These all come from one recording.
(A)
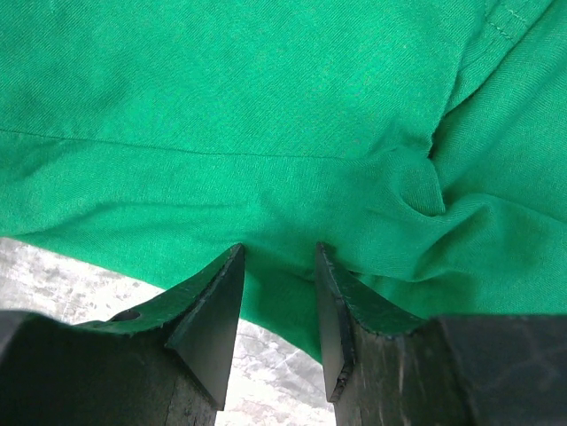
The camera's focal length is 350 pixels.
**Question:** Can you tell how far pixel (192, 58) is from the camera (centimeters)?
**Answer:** ~13.3 cm

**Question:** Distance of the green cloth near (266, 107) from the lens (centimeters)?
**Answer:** ~13.3 cm

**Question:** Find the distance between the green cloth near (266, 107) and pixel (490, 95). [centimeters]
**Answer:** ~8.1 cm

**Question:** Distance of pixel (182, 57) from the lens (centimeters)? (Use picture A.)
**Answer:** ~13.3 cm

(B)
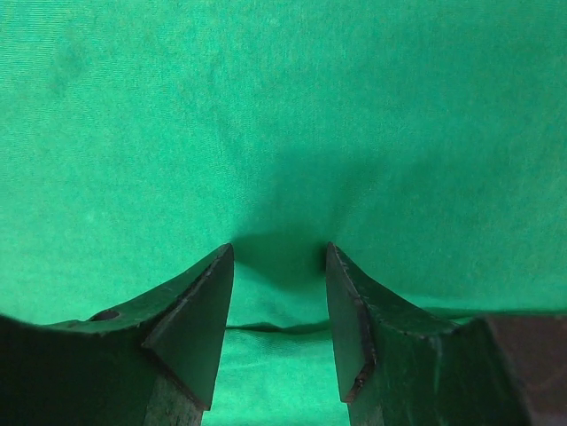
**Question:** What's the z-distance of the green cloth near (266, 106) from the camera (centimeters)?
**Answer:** ~12.5 cm

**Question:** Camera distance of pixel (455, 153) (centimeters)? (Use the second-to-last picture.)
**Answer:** ~12.7 cm

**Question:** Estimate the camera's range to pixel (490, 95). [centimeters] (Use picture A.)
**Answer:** ~12.2 cm

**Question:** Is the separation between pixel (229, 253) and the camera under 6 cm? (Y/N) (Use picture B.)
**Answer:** N

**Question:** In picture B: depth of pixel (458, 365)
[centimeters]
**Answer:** ~3.8 cm

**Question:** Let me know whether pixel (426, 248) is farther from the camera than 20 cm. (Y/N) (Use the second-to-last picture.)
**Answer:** N

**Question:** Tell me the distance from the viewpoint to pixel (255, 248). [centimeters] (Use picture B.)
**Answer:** ~15.0 cm

